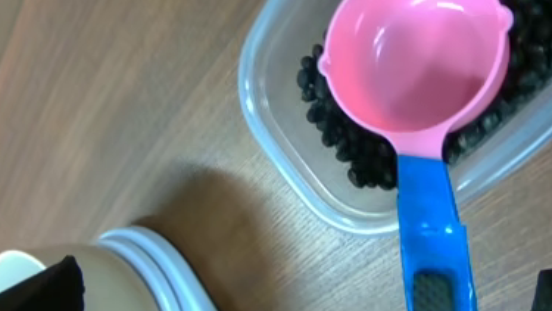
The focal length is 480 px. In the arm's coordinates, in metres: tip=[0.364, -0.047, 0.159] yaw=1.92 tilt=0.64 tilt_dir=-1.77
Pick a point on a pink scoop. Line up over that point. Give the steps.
Pink scoop: at (415, 56)
Spot straight below the gripper: (451, 188)
Offset right in the picture ≈ -0.031 m
Offset up in the picture ≈ 0.047 m
Picture right, in the arm's axes = (cos(yaw), sin(yaw)) = (cos(1.92), sin(1.92)) = (-0.342, 0.940)
Picture up, in the arm's axes = (-sin(yaw), cos(yaw)) = (-0.940, -0.342)
Move = offset right × picture right + offset up × picture up = -0.031 × (-0.342, 0.940) + 0.047 × (-0.940, -0.342) = (-0.034, -0.045) m
Goal = tip + move = (0.364, -0.047) + (-0.034, -0.045) = (0.330, -0.092) m
Length of the move = √((-0.034)² + (-0.045)²) = 0.056 m
Lined up already (within 0.02 m)? 0.056 ≥ 0.02, so no
